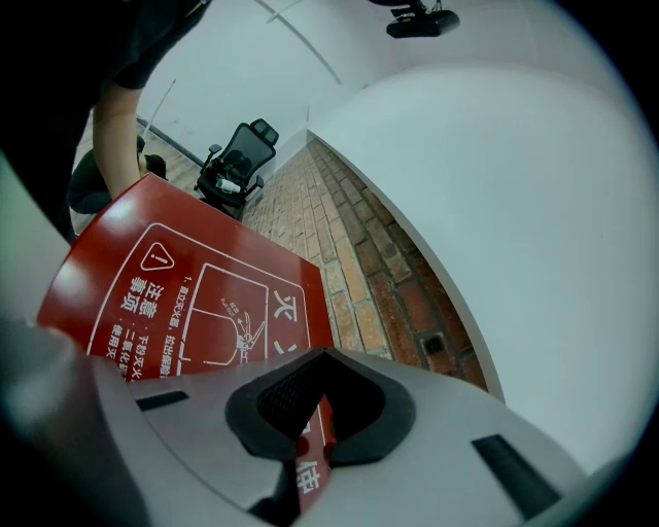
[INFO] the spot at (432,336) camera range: 0.256 meters.
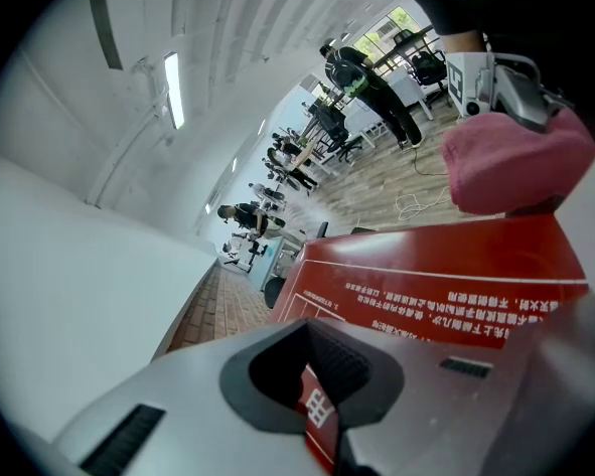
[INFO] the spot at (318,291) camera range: 0.135 meters.
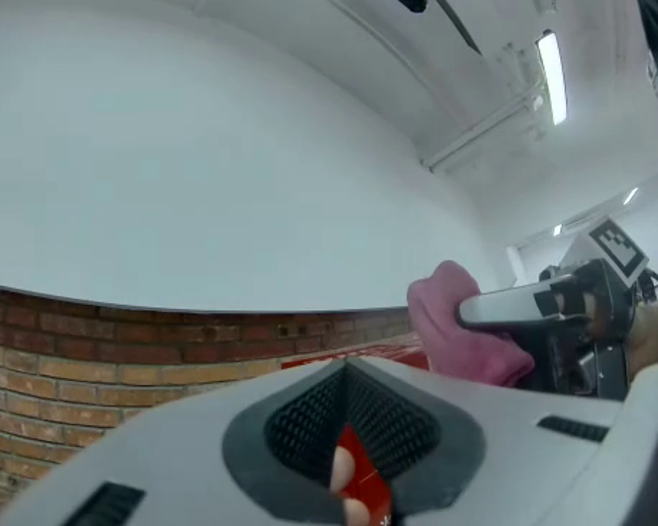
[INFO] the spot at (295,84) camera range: 1.050 meters.
